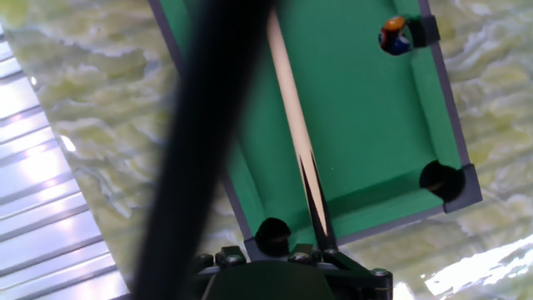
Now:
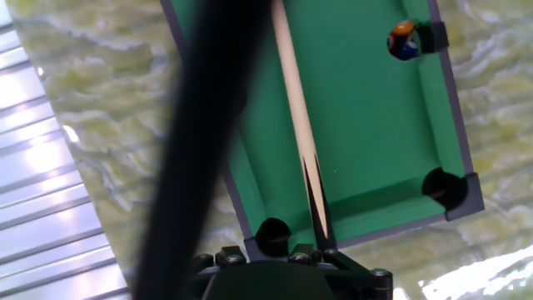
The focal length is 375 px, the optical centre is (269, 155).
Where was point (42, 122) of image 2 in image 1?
[38, 132]
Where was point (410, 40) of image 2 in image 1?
[401, 35]
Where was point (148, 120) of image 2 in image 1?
[144, 125]
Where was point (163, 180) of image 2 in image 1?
[161, 185]
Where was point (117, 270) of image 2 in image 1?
[119, 276]
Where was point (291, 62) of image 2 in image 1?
[284, 62]
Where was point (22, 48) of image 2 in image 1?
[14, 59]
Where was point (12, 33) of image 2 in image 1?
[4, 44]
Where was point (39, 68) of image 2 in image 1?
[32, 78]
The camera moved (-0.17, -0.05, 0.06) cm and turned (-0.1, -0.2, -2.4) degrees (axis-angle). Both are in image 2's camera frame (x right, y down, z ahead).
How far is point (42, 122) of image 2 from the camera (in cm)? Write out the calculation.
In image 1: (38, 132)
Lens distortion: small
Corrected for the turn = (38, 132) rotated by (0.1, 0.2, 2.4) degrees = (41, 122)
Parallax in x = 41 - 42 = -1 px, too small to triangulate
Depth ~ 41.2 cm
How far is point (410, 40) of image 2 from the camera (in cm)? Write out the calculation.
In image 1: (401, 35)
Lens distortion: small
Corrected for the turn = (401, 35) rotated by (0.1, 0.2, 2.4) degrees = (407, 40)
Parallax in x = 407 - 410 = -3 px, too small to triangulate
Depth ~ 37.0 cm
